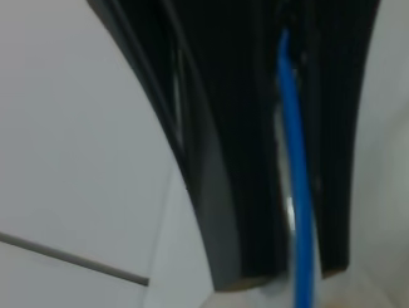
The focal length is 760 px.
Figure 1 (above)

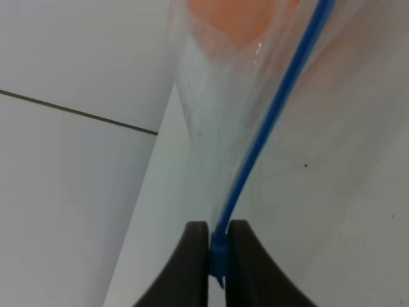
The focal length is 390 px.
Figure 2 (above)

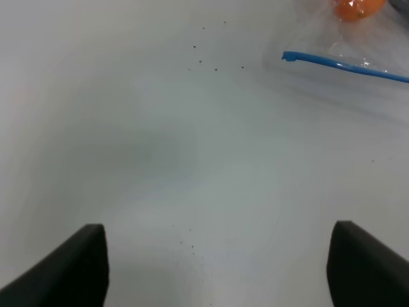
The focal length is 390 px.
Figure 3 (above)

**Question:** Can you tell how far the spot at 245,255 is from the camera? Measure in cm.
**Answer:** 37.3

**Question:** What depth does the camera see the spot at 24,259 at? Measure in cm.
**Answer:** 35.7

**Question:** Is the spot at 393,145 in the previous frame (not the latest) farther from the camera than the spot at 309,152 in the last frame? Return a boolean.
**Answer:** False

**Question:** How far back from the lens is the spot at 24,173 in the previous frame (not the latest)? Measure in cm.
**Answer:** 45.9

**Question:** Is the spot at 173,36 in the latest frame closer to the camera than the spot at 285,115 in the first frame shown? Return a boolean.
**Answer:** False

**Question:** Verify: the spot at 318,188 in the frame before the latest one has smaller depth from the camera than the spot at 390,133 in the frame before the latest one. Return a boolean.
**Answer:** False

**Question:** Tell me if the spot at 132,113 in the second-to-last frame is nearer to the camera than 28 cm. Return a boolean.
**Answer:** False

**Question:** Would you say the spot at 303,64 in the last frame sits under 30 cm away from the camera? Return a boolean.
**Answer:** False

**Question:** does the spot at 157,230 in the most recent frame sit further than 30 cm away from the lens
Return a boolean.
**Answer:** True

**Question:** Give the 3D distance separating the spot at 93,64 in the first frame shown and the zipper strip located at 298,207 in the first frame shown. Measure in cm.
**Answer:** 39.8

